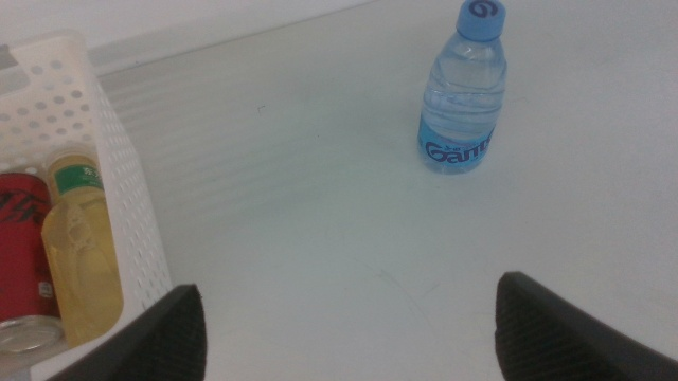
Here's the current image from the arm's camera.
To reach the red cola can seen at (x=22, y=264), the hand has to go left.
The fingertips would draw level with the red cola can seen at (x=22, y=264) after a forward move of 0.20 metres.
